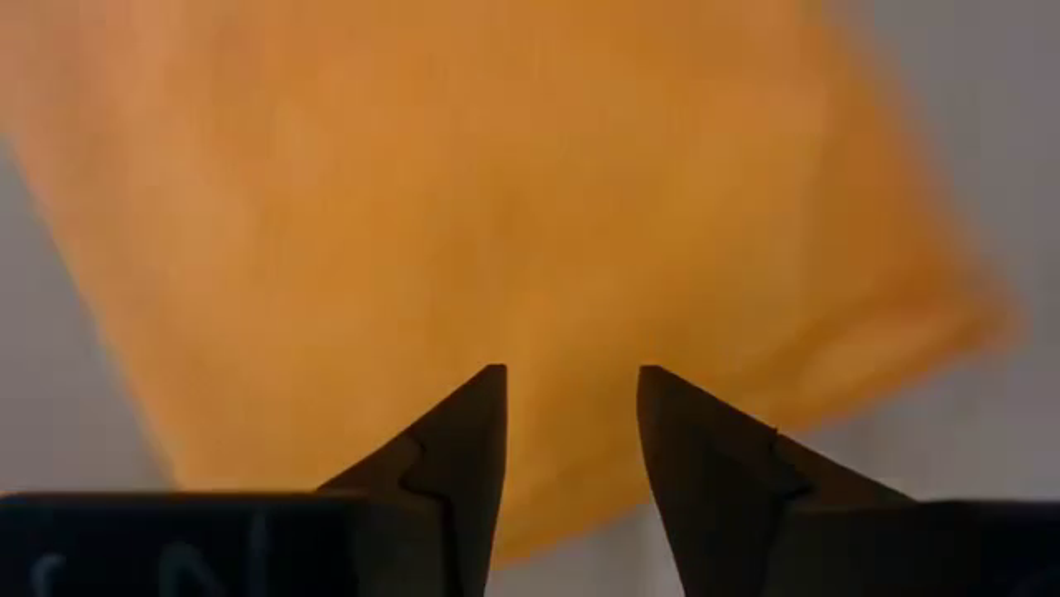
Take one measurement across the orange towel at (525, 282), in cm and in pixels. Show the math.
Physical size ≈ 22.7 cm
Edges: (78, 282), (982, 282)
Apparent size = 982 − 78 = 904 px
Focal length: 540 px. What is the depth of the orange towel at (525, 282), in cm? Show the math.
Distance = focal length × physical size / apparent size = 540 × 22.7 / 904 = 13.6 cm
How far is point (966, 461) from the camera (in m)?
0.120
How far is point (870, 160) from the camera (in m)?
0.122
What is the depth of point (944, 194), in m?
0.120
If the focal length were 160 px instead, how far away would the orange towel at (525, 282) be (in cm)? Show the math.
Distance = focal length × physical size / apparent size = 160 × 22.7 / 904 = 4.0 cm
